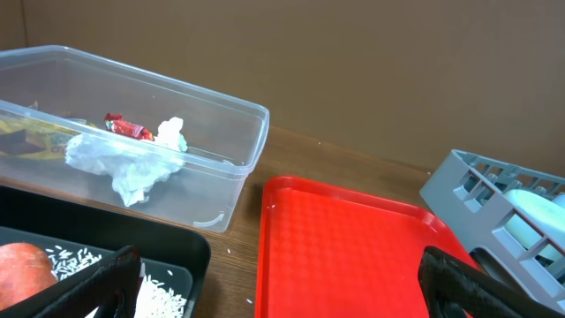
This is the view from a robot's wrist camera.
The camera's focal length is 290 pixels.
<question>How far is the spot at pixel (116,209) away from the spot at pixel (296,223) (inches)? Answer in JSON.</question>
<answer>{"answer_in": 8.3}</answer>
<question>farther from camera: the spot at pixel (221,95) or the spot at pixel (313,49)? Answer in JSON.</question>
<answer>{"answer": "spot at pixel (313,49)"}</answer>
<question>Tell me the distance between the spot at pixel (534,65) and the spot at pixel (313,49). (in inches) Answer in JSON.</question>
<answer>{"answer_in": 16.7}</answer>
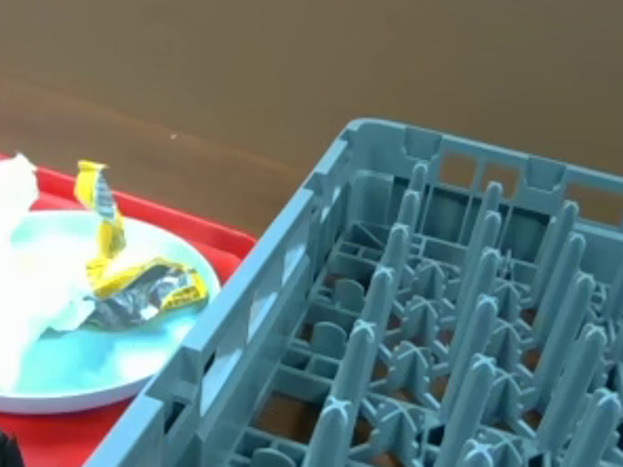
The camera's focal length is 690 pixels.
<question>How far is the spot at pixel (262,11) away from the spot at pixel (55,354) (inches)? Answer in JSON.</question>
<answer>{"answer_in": 15.0}</answer>
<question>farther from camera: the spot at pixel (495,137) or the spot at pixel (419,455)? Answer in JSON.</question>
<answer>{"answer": "spot at pixel (495,137)"}</answer>
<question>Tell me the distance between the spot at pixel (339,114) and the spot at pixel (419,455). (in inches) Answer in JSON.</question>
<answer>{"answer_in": 14.8}</answer>
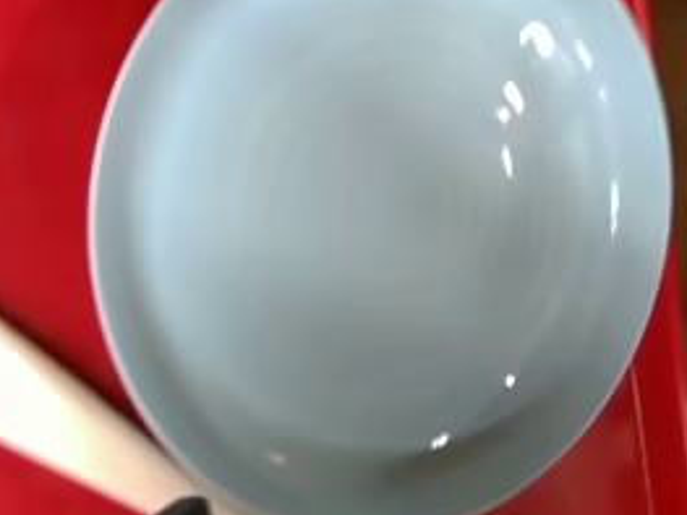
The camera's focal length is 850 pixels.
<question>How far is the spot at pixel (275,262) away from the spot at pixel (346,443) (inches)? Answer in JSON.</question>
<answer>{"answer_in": 2.3}</answer>
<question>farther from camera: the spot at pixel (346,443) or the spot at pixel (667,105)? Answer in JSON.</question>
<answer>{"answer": "spot at pixel (667,105)"}</answer>
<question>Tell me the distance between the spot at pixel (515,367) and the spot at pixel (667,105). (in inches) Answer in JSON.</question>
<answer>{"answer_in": 4.5}</answer>
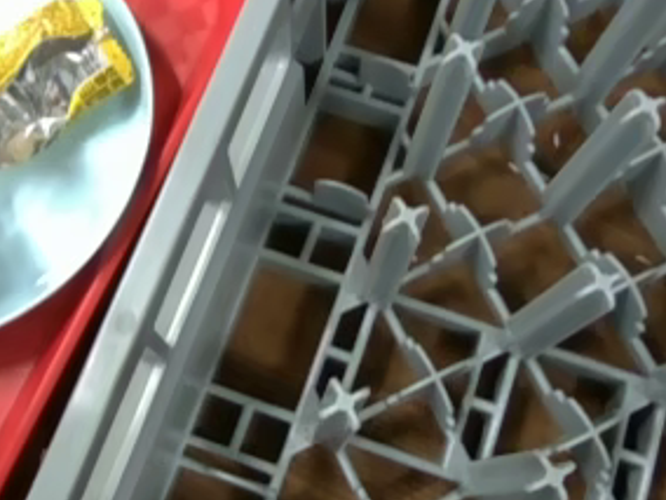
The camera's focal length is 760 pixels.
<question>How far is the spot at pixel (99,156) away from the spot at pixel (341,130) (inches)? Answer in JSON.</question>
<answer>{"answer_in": 3.7}</answer>
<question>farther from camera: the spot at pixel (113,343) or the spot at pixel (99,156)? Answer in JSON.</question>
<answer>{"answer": "spot at pixel (99,156)"}</answer>
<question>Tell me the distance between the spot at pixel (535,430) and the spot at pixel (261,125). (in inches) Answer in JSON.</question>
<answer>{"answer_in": 5.5}</answer>
